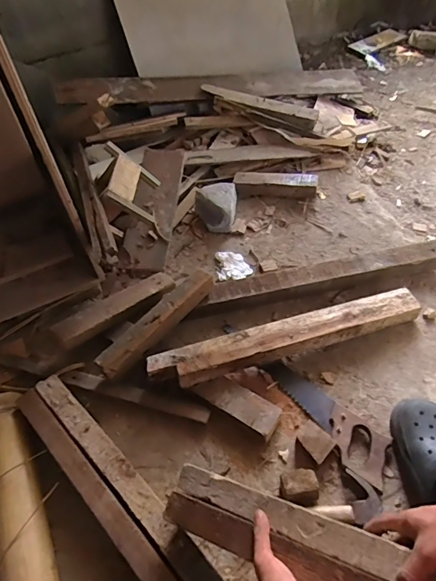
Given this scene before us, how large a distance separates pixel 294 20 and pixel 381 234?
3.459ft

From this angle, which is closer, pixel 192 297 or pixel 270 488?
pixel 270 488

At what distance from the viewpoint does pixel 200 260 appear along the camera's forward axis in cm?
105.4

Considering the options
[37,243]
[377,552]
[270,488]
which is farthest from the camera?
[37,243]

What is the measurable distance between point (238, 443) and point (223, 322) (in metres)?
0.273

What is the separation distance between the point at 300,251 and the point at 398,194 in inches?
15.25

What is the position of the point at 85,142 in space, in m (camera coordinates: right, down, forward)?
(-0.415, -0.461, 1.281)

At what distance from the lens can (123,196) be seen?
3.223ft

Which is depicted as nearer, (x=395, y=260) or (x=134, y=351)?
(x=134, y=351)

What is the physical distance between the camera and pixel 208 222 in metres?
1.111

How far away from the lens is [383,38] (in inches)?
67.15

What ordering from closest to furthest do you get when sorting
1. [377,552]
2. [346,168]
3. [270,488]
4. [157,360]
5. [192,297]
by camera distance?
[377,552]
[270,488]
[157,360]
[192,297]
[346,168]

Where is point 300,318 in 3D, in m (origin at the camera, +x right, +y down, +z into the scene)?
(0.172, 0.058, 0.855)

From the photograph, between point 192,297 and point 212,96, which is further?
point 212,96

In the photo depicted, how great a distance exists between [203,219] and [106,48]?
2.527 feet

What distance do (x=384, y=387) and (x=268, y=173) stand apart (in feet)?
2.226

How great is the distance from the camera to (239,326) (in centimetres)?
92.9

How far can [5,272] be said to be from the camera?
1001 mm

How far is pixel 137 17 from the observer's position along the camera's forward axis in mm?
1354

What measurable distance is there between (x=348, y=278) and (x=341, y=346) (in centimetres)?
16.0

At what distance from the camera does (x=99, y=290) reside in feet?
3.275

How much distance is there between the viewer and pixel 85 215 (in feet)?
3.092

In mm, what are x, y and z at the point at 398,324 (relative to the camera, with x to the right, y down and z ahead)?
(395, 74, 899)
